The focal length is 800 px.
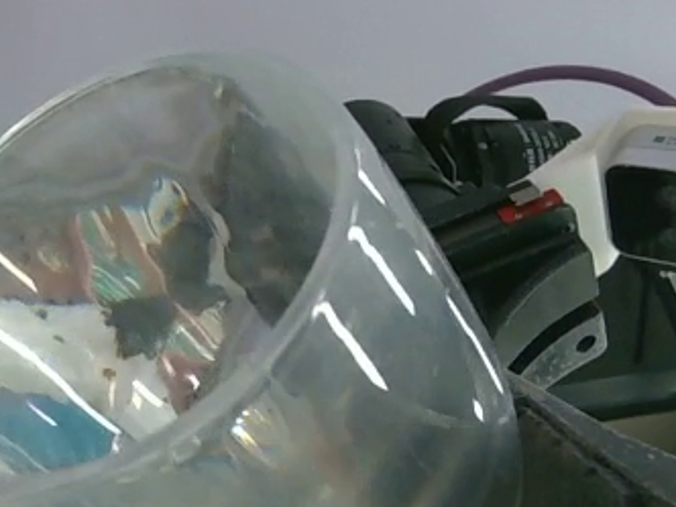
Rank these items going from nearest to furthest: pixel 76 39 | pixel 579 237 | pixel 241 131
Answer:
1. pixel 241 131
2. pixel 579 237
3. pixel 76 39

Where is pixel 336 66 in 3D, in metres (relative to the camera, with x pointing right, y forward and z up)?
(-0.003, 0.724, 0.167)

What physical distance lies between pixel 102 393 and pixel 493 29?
0.657m

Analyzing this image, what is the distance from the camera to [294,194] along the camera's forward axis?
0.107 meters

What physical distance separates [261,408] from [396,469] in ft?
0.081

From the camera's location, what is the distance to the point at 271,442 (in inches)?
3.10

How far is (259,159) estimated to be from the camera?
107mm

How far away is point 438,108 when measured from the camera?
1.276ft

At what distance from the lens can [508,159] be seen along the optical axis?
351 millimetres

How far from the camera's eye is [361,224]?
83mm

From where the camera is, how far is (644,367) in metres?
4.259

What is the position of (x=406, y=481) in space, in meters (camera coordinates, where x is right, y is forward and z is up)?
(0.008, 0.096, -0.027)

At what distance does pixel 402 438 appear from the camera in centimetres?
9.3

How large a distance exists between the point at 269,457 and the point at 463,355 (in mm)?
34

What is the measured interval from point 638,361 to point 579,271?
4.297 meters

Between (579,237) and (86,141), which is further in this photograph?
(579,237)

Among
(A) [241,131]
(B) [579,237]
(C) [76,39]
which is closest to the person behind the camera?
(A) [241,131]

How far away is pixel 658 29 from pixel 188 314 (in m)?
0.719

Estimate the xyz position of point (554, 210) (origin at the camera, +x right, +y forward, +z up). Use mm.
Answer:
(66, 259, 13)

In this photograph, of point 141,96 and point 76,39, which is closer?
point 141,96

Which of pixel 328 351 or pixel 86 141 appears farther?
pixel 86 141

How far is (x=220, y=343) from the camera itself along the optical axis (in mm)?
126

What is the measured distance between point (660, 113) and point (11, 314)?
0.811 feet
